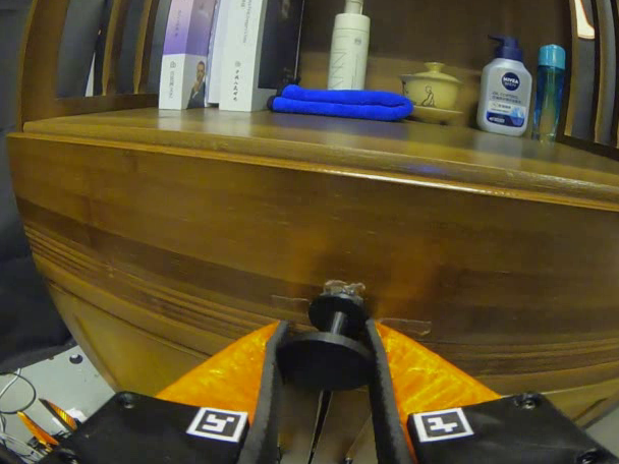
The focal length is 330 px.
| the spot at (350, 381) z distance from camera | 4.6 inches |
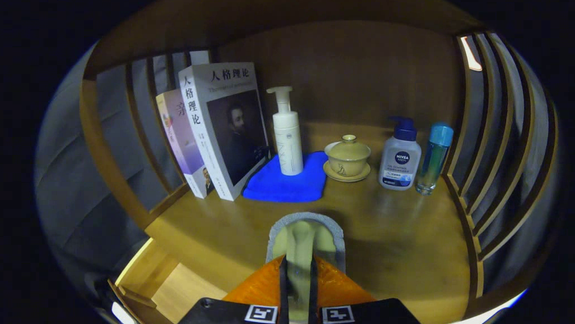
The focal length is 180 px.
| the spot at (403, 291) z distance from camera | 4.6 inches |
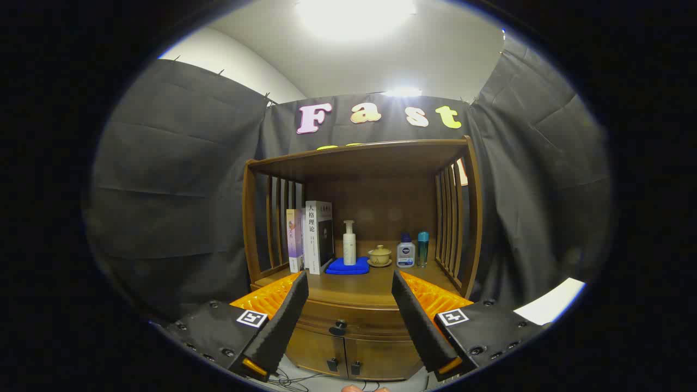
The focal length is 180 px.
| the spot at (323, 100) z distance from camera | 52.9 inches |
